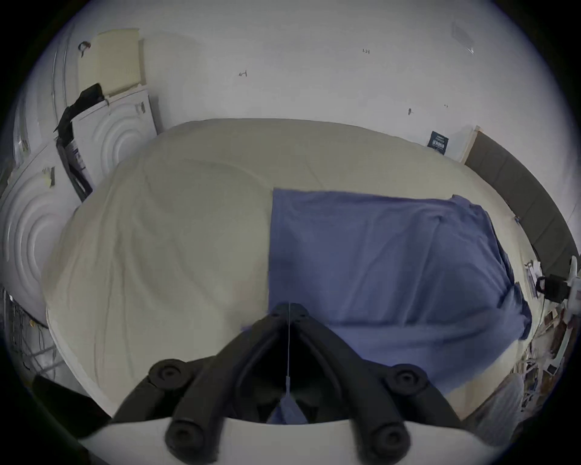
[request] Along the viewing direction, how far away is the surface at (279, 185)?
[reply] About 31.9 cm
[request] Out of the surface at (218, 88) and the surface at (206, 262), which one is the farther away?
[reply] The surface at (218, 88)
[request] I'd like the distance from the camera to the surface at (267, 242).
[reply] About 23.5 cm
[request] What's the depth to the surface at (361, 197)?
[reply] About 30.2 cm
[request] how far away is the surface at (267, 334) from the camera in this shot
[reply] About 7.5 cm
